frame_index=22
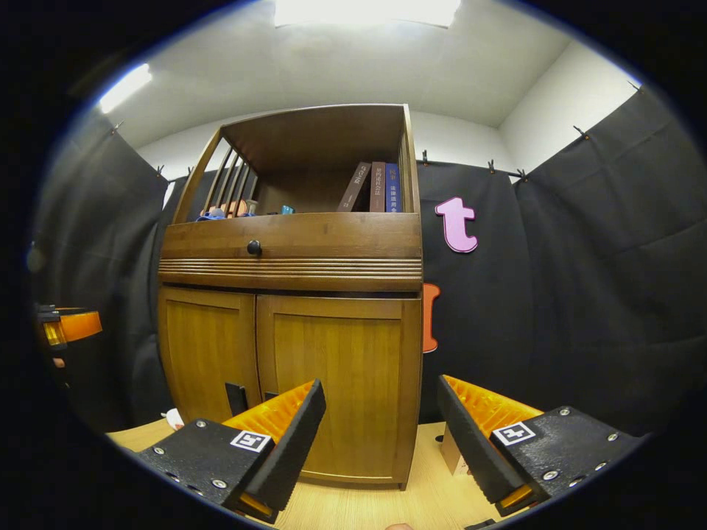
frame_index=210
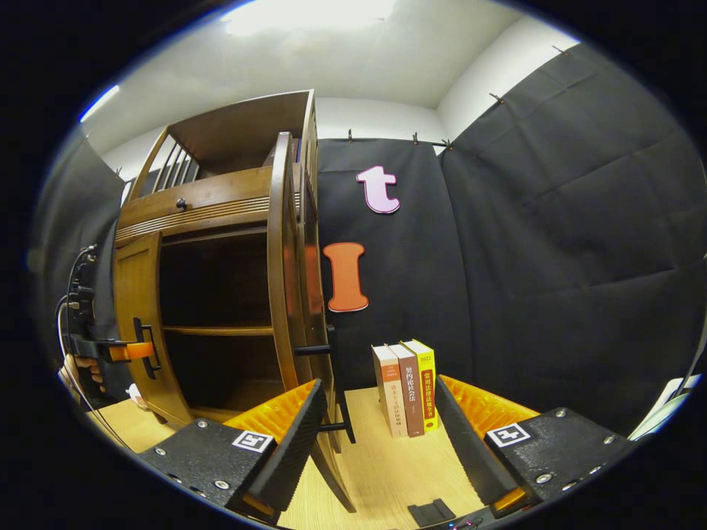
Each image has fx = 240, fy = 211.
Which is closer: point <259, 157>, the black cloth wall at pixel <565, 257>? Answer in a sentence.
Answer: The black cloth wall at pixel <565, 257> is nearer the lens.
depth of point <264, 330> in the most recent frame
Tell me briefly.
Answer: Depth: 453 millimetres.
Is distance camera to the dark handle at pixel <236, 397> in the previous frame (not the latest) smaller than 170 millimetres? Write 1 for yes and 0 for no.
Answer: 0
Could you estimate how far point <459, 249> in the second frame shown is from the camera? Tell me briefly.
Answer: 1061 millimetres or so.
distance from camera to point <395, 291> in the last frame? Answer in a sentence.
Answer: It's about 1017 millimetres away.
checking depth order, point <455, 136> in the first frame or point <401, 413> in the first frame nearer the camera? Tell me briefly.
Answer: Going with point <401, 413> in the first frame.
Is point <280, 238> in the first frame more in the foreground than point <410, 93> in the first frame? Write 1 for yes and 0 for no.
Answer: 1
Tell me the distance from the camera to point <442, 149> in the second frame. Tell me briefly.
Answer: Close to 1291 millimetres.
